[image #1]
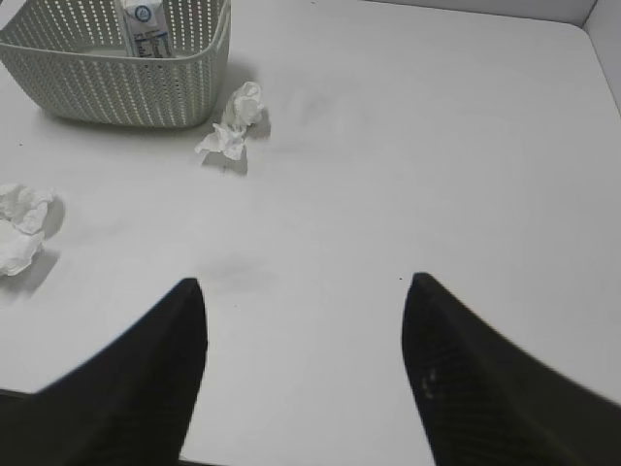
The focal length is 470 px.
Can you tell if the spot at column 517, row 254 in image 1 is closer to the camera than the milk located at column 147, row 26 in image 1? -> Yes.
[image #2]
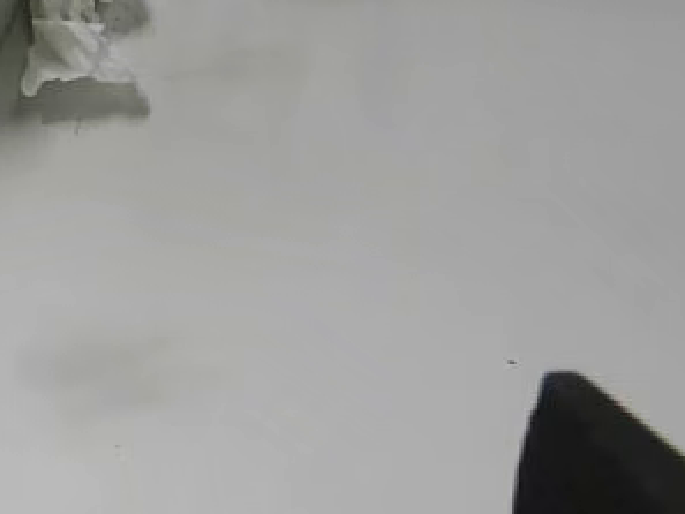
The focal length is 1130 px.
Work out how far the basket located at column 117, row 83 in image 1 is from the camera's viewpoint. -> Approximately 417 mm.
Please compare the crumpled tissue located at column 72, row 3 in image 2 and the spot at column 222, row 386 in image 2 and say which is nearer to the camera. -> The spot at column 222, row 386 in image 2.
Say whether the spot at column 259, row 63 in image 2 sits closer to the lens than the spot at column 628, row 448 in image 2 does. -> No.
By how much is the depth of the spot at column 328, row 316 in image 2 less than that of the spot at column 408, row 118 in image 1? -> 104 mm.
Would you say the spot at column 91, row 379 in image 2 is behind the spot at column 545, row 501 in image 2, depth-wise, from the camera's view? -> Yes.
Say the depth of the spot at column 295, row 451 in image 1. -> Approximately 289 mm.
